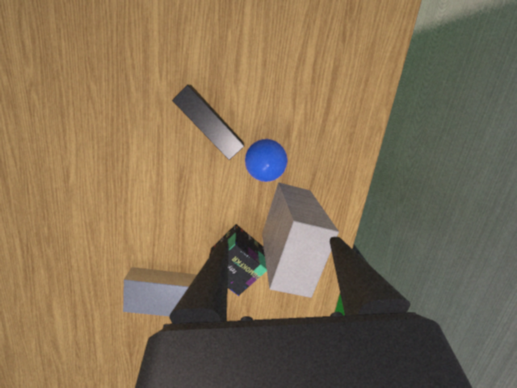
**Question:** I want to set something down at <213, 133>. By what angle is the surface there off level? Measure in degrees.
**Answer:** 0°.

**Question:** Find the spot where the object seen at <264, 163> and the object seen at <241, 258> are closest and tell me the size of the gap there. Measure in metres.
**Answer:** 0.085 m.

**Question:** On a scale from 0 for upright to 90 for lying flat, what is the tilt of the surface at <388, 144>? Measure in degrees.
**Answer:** 0°.

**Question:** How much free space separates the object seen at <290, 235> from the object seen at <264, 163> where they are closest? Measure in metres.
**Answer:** 0.016 m.

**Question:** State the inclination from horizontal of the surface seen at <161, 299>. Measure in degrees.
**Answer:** 0°.

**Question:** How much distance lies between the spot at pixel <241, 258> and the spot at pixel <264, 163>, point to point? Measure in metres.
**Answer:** 0.133 m.

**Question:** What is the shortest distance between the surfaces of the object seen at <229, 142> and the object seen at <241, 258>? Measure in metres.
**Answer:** 0.106 m.

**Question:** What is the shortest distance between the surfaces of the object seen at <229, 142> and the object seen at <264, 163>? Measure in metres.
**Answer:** 0.006 m.

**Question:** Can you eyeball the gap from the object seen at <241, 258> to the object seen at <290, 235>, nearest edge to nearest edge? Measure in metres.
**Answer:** 0.014 m.

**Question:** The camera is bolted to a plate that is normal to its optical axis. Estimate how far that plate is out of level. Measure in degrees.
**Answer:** 20°.

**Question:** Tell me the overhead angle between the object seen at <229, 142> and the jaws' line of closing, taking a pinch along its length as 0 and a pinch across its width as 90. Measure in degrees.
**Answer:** 51°.

